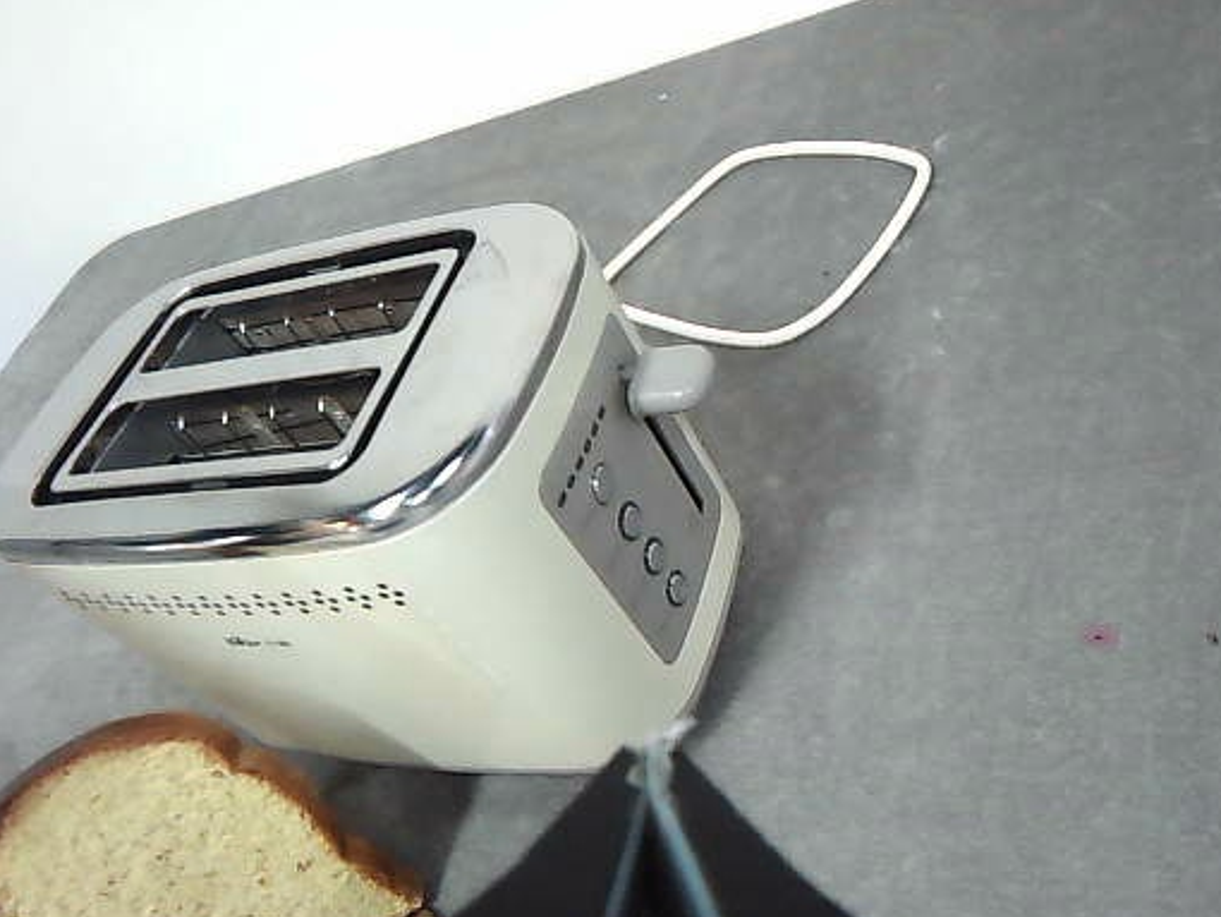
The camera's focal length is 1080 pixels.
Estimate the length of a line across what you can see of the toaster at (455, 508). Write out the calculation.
True size ≈ 28.5 cm
Opposite edges: (150, 294), (701, 681)
Size in pixels = √((701 − 150)² + (681 − 294)²) = 673 px
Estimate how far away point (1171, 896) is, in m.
0.335
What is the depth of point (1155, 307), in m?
0.472
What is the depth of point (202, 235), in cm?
96.3
